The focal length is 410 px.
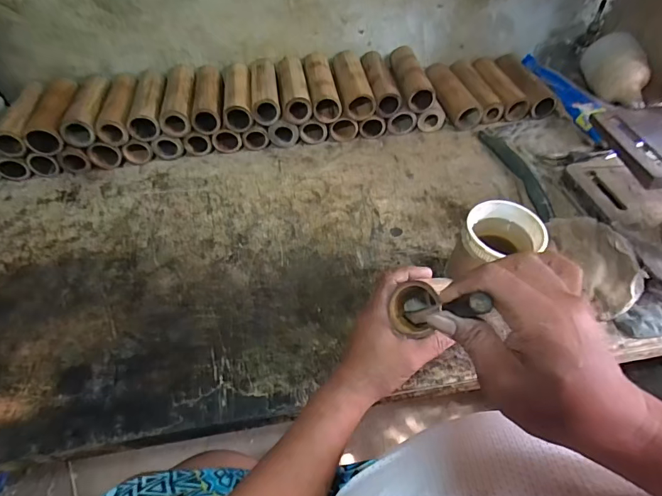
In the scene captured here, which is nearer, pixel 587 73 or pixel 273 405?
pixel 273 405

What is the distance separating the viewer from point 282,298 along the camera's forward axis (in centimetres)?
59.5

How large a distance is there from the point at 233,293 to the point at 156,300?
114 millimetres

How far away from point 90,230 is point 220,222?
21.9 cm

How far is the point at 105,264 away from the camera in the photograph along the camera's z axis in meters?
0.65

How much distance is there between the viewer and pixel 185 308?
59.3 centimetres

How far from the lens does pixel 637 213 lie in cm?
60.5

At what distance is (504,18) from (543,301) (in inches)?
33.09

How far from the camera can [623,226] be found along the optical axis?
1.944 ft

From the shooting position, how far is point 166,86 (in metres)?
0.80

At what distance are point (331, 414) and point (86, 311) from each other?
420 mm

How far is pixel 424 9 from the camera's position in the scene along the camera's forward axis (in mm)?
826

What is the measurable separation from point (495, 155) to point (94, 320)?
734 millimetres

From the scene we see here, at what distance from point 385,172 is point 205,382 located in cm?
46.9

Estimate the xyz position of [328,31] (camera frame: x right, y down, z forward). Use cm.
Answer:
(-0.6, -43.4, 82.6)

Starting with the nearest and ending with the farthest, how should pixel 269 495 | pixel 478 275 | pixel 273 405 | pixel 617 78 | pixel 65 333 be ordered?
pixel 478 275
pixel 269 495
pixel 273 405
pixel 65 333
pixel 617 78

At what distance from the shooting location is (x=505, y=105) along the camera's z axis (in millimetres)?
837

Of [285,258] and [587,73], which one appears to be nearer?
[285,258]

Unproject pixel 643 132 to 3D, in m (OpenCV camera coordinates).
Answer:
(0.445, -0.164, 0.586)

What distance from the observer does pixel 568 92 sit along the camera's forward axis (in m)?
0.84

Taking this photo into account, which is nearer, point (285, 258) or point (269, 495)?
point (269, 495)

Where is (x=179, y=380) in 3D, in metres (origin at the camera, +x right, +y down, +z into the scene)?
(-0.195, 0.171, 0.530)

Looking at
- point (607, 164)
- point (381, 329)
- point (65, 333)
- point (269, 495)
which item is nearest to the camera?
point (269, 495)
